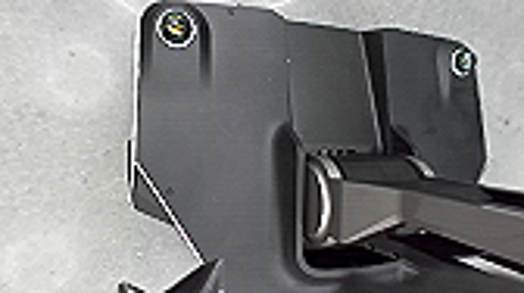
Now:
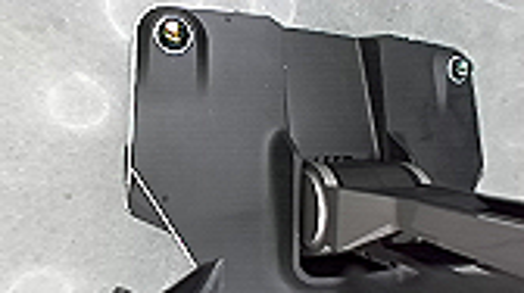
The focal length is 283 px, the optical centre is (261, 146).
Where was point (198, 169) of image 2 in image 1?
[201, 163]
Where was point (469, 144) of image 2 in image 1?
[472, 138]
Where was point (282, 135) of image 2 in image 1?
[285, 129]
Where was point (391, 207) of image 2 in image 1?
[396, 198]
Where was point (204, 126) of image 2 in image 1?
[207, 120]
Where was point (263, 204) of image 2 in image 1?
[266, 197]
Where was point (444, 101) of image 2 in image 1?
[447, 95]
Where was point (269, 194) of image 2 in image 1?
[273, 188]
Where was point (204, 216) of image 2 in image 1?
[208, 209]
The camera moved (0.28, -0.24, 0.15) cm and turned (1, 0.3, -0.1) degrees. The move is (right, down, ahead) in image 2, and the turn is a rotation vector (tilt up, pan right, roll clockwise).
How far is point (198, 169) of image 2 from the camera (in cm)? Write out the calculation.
Match in image 1: (201, 163)
Lens distortion: small
Without the rotation = (201, 163) rotated by (-1, -0.3, 0.1) degrees = (199, 168)
Parallax in x = 199 − 198 = 1 px, too small to triangulate
Depth ≈ 40.5 cm
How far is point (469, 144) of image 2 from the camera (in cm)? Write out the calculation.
Match in image 1: (472, 138)
Lens distortion: small
Without the rotation = (472, 138) rotated by (-1, -0.3, 0.1) degrees = (470, 143)
Parallax in x = 470 − 469 = 1 px, too small to triangulate
Depth ≈ 56.3 cm
